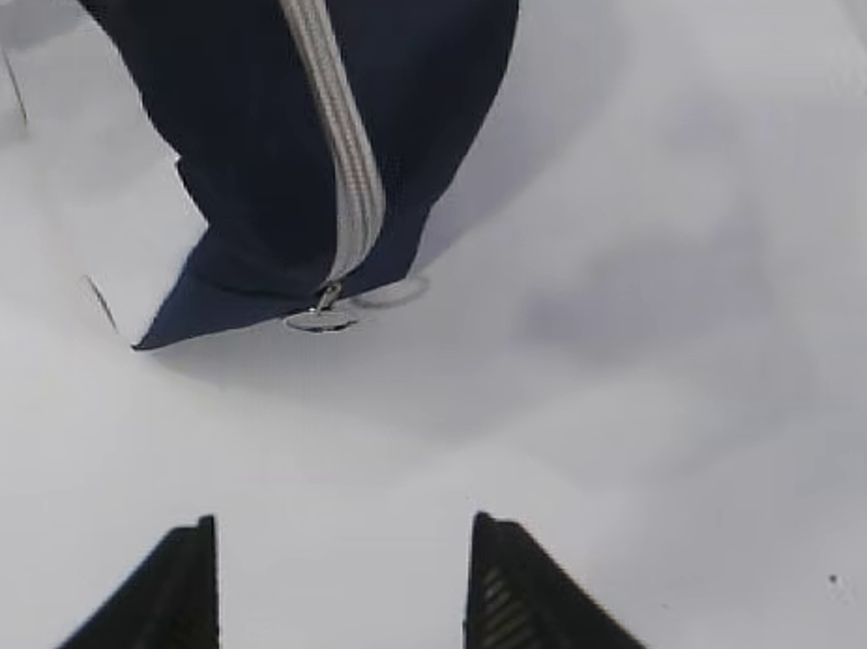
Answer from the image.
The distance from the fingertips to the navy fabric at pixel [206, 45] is 153 mm.
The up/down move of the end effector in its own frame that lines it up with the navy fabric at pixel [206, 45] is 57 mm up.
